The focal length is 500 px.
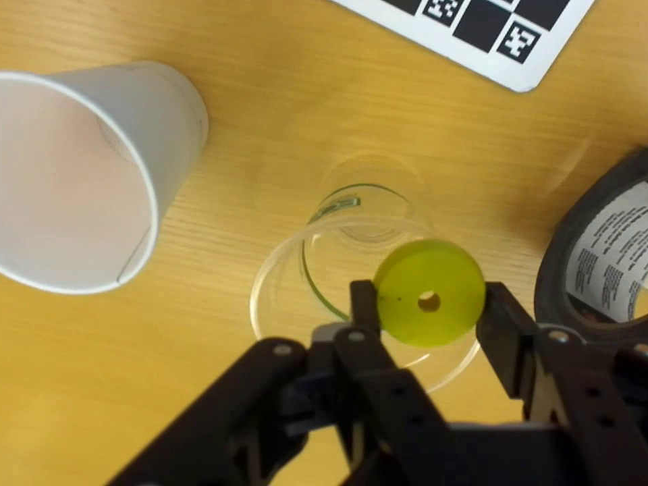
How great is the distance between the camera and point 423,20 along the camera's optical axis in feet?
0.764

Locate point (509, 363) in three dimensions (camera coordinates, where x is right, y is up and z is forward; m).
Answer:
(0.052, -0.034, 0.137)

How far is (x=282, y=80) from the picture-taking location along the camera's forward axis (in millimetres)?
261

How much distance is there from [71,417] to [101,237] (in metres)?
0.263

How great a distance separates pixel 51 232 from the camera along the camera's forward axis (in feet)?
0.736

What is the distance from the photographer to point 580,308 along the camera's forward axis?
0.798ft

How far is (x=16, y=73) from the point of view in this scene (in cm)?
16.5

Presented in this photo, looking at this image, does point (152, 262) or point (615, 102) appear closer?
point (615, 102)

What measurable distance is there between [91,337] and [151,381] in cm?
5.6

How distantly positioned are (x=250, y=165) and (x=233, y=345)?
14.1cm

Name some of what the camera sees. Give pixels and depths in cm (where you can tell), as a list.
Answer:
- white paper cup [63,178]: 24.7 cm
- clear plastic cup [343,270]
- yellow ring [430,277]

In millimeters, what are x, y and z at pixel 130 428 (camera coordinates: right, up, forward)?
(-161, -155, 418)

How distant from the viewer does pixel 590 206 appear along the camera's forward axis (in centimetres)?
26.2

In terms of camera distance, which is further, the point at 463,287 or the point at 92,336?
the point at 92,336

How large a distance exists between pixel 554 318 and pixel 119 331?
0.956 ft

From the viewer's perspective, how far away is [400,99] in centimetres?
26.0

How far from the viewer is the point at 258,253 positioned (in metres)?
0.318
